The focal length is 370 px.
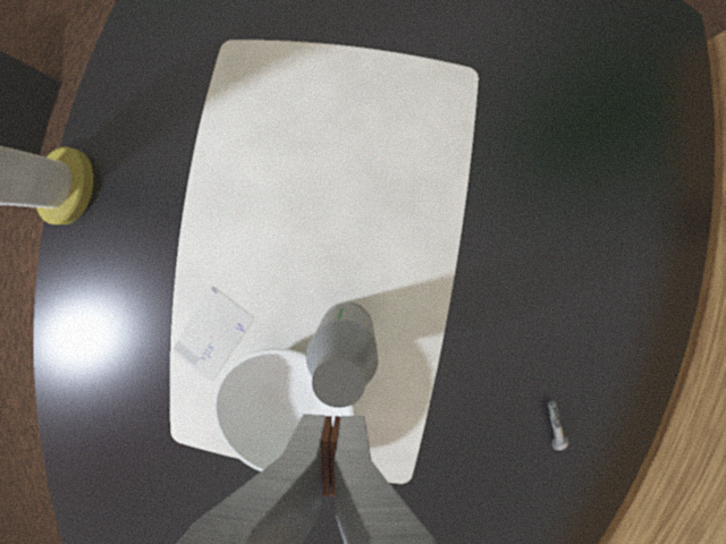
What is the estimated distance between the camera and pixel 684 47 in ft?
1.075

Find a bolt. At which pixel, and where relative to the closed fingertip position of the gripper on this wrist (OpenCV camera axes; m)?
(557, 427), offset (0.223, 0.107, 0.218)

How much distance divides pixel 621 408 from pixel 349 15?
54.7 centimetres

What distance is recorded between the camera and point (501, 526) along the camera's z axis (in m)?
0.369

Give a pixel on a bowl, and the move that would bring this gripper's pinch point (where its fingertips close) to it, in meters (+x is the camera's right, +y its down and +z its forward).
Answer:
(266, 404), offset (-0.086, 0.069, 0.222)

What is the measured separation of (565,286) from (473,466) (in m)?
0.218

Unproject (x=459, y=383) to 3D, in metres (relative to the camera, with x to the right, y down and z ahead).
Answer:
(0.097, 0.112, 0.354)

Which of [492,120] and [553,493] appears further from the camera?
[553,493]

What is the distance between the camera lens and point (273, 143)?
33.7 centimetres

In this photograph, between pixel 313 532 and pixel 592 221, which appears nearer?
pixel 592 221

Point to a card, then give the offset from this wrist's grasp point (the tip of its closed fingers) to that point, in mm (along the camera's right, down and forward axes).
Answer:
(212, 333), offset (-139, -1, 220)

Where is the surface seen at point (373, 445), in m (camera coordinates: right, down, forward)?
(0.011, 0.180, 0.358)

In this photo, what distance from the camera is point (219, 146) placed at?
13.24 inches

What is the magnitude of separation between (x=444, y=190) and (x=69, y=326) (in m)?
0.450

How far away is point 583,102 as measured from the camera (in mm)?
335

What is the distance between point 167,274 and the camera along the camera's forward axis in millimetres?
345

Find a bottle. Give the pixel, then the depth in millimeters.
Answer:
[343, 342], 226 millimeters

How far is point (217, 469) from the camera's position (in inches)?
14.17

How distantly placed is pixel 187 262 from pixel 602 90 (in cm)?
49.4

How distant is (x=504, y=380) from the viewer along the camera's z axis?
355 millimetres
